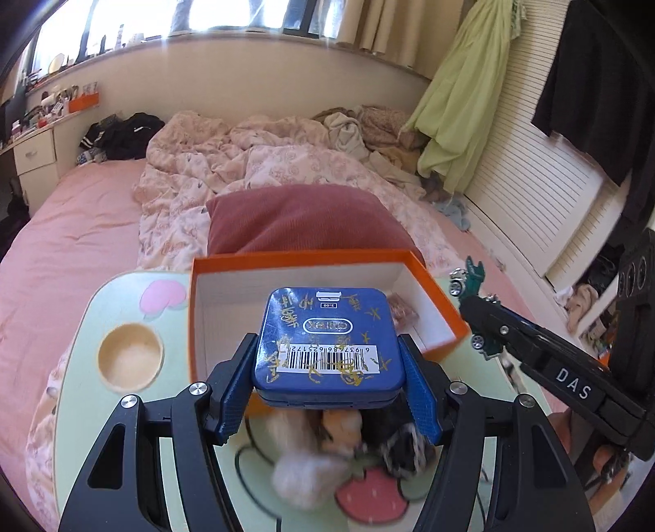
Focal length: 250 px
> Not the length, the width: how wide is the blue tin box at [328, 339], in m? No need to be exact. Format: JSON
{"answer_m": 0.06}
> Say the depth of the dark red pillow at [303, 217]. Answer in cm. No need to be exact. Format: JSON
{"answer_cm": 35}
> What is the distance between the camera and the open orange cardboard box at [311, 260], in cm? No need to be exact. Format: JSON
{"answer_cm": 25}
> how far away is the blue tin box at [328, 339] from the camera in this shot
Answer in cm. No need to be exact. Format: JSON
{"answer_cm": 10}
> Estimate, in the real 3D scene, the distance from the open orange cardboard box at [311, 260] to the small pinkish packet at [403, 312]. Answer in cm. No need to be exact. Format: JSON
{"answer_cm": 12}
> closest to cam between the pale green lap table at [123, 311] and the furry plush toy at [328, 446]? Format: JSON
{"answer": "furry plush toy"}
